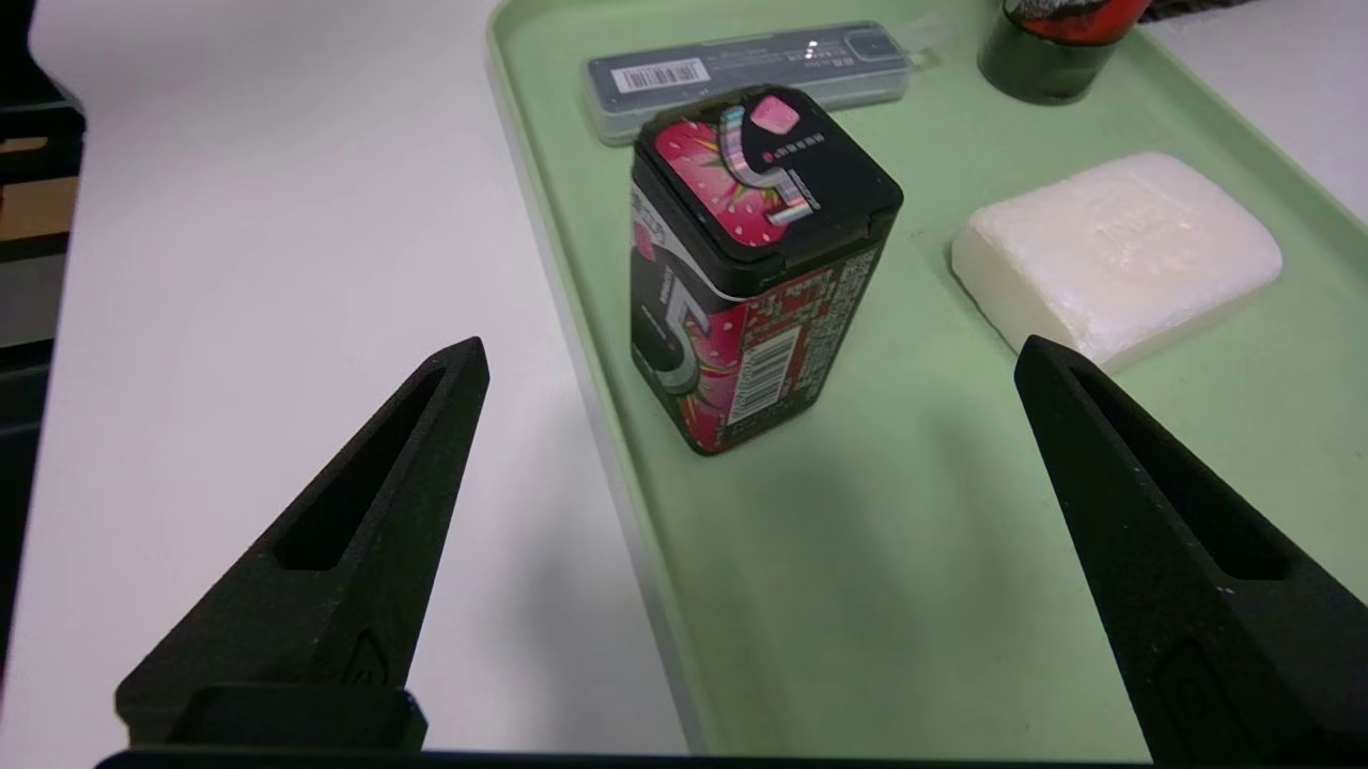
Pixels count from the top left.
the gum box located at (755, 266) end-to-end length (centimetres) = 8
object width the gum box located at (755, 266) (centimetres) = 5
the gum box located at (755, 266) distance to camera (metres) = 0.12
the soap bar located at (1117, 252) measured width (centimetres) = 6
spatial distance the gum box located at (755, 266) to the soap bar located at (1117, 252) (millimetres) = 148
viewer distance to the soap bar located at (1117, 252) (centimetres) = 21
